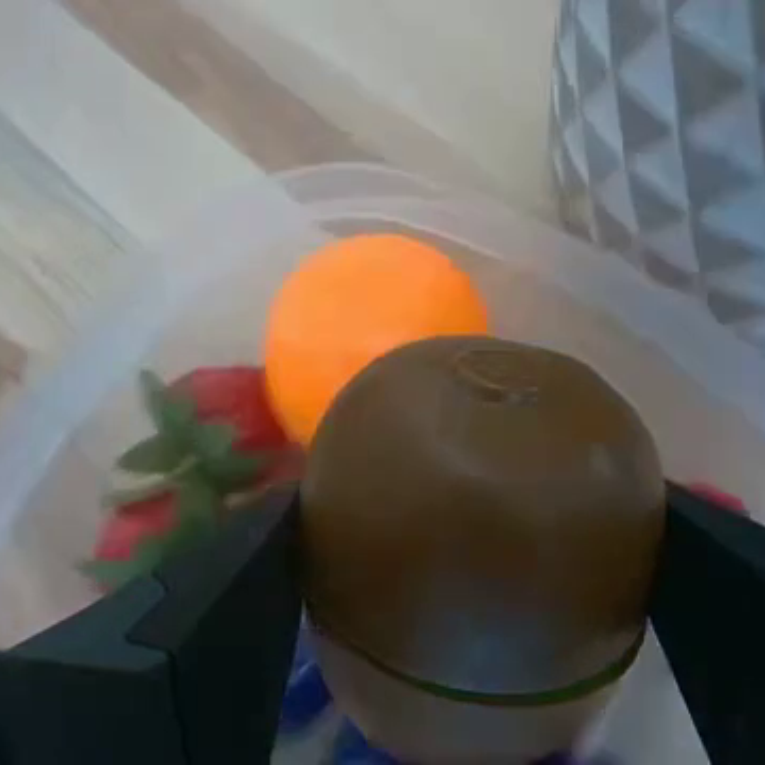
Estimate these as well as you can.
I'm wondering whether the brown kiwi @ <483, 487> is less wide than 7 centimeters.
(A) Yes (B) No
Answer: A
